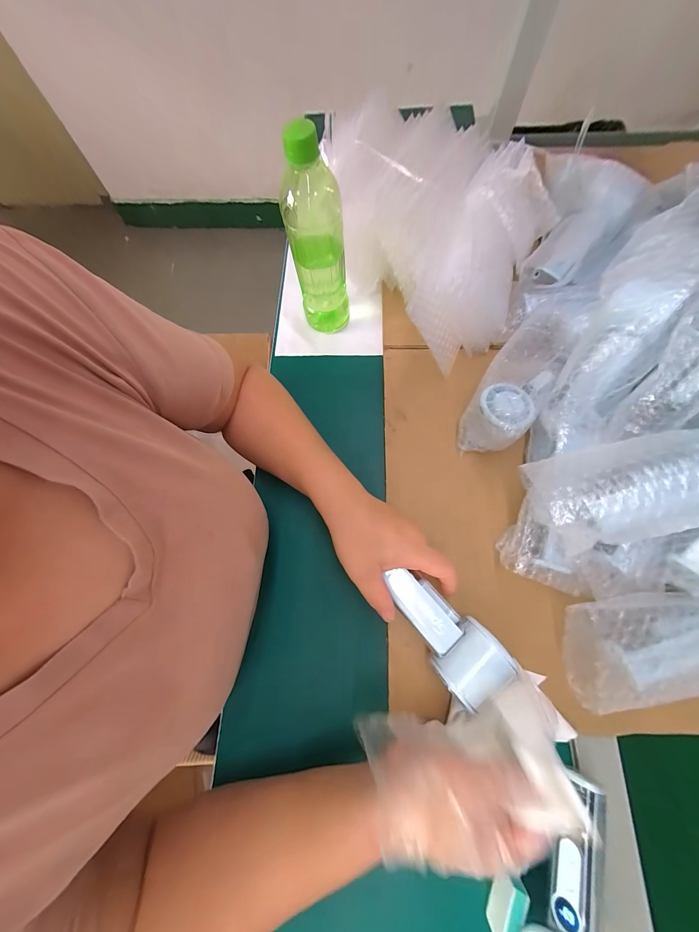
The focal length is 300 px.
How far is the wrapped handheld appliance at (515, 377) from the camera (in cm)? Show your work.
Endpoints: (565, 303), (485, 452)
Actual size ≈ 20.4 cm
Size in pixels = √((565 - 485)² + (452 - 303)²) = 169 px
Depth = focal length · actual size / size in pixels = 300 · 20.4 / 169 = 36.2 cm
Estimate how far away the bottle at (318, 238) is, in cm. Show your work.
Endpoints: (297, 118), (329, 333)
Actual size ≈ 26.2 cm
Size in pixels = √((329 - 297)² + (333 - 118)²) = 217 px
Depth = focal length · actual size / size in pixels = 300 · 26.2 / 217 = 36.2 cm
